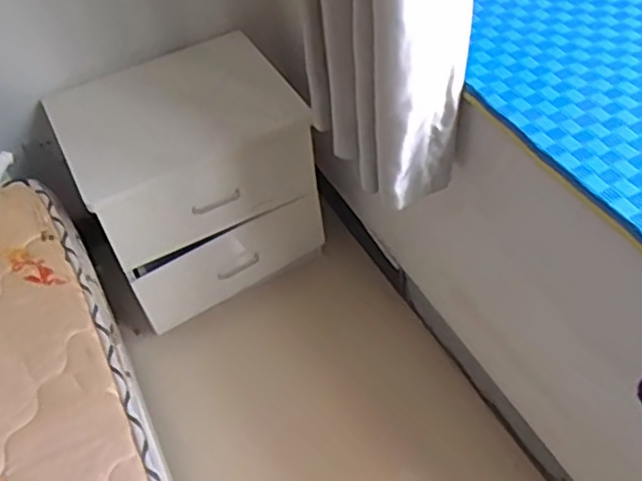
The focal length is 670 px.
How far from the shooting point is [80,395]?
99.9 cm

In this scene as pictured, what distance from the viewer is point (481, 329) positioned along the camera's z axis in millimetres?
1236

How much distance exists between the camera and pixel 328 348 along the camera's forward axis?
4.968ft

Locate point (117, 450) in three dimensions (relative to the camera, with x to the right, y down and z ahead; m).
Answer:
(-0.287, 0.297, 0.941)

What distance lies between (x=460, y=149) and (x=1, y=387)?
0.804 meters

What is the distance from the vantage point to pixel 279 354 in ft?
4.978

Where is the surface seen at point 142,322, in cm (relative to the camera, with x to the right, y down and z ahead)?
(-40.6, 18.7, 151.5)

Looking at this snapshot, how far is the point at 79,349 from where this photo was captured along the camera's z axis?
1.043 meters

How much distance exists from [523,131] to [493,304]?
0.367 m

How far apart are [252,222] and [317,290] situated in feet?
0.981

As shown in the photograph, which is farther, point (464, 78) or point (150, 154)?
point (150, 154)

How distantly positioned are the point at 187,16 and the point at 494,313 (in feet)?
2.950

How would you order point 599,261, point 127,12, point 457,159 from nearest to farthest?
1. point 599,261
2. point 457,159
3. point 127,12

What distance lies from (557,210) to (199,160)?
0.688m

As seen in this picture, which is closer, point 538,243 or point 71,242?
point 538,243

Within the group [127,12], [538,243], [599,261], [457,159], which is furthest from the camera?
[127,12]

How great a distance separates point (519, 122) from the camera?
89.4 cm

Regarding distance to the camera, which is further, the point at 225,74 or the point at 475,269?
the point at 225,74

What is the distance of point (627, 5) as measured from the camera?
1.069 meters

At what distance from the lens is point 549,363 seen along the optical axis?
104.9 cm

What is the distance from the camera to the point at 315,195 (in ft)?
4.696

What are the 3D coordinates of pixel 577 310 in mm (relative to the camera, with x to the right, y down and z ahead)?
(356, 97, 922)

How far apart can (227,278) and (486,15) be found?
2.488 ft
